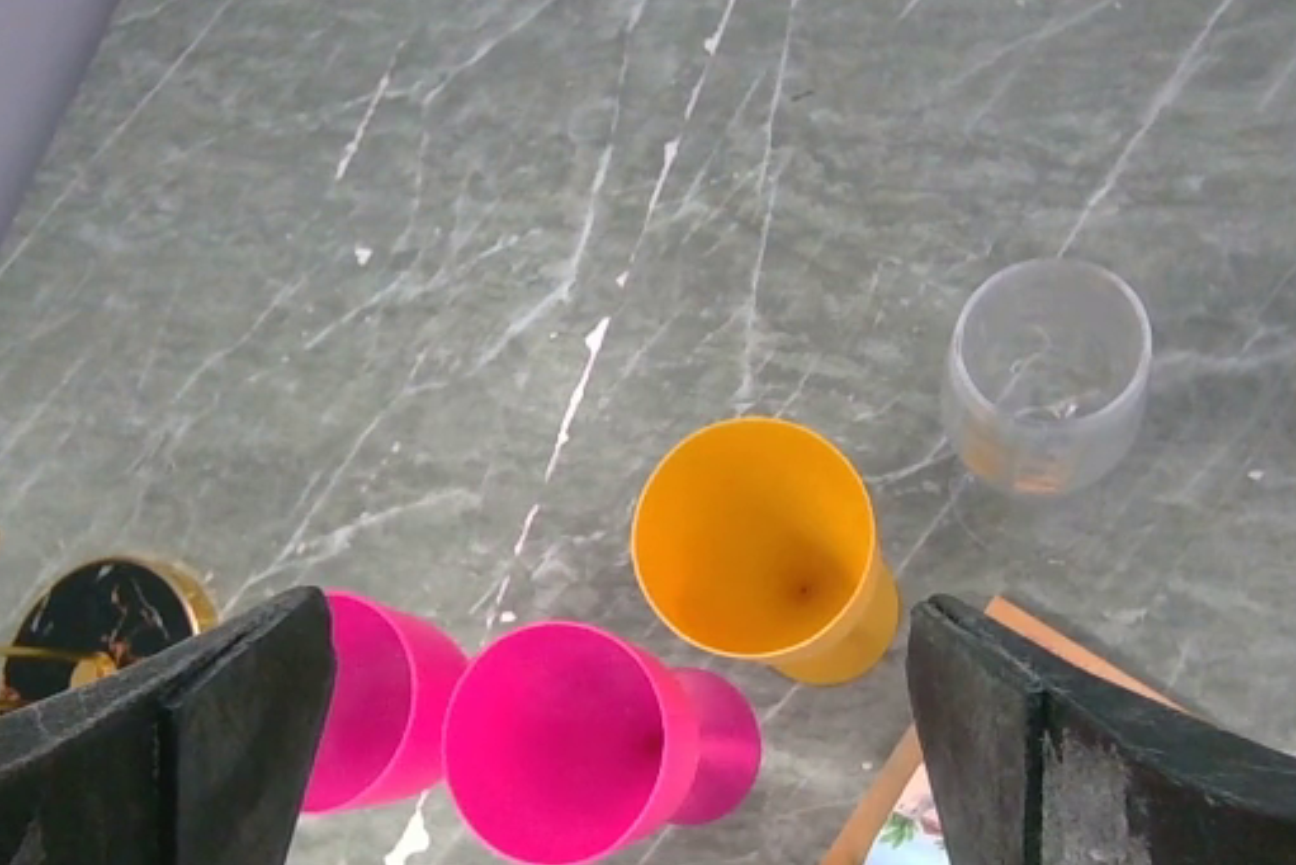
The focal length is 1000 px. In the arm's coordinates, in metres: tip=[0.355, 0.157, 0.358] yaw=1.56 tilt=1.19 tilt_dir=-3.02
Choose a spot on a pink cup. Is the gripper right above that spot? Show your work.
Pink cup: pixel (579, 747)
Where the gripper would land: (884, 720)
Offset right in the picture ≈ -0.116 m
Offset up in the picture ≈ -0.014 m
Picture right, in the arm's axes = (cos(yaw), sin(yaw)) = (cos(1.56), sin(1.56)) = (0.011, 1.000)
Picture up, in the arm's axes = (-sin(yaw), cos(yaw)) = (-1.000, 0.011)
Move = offset right * picture right + offset up * picture up = -0.116 * (0.011, 1.000) + (-0.014) * (-1.000, 0.011) = (0.013, -0.116) m
Goal = tip + move = (0.355, 0.157) + (0.013, -0.116) = (0.368, 0.041) m
Distance to move = sqrt(0.013^2 + (-0.116)^2) = 0.117 m
Lined up (within 0.02 m)? 0.117 >= 0.02, so no
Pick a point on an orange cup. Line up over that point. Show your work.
Orange cup: pixel (759, 564)
Where the gripper would land: (884, 720)
Offset right in the picture ≈ -0.041 m
Offset up in the picture ≈ 0.062 m
Picture right, in the arm's axes = (cos(yaw), sin(yaw)) = (cos(1.56), sin(1.56)) = (0.011, 1.000)
Picture up, in the arm's axes = (-sin(yaw), cos(yaw)) = (-1.000, 0.011)
Move = offset right * picture right + offset up * picture up = -0.041 * (0.011, 1.000) + 0.062 * (-1.000, 0.011) = (-0.062, -0.040) m
Goal = tip + move = (0.355, 0.157) + (-0.062, -0.040) = (0.293, 0.117) m
Distance to move = sqrt((-0.062)^2 + (-0.040)^2) = 0.074 m
Lined up before moving (within 0.02 m)? 0.074 >= 0.02, so no
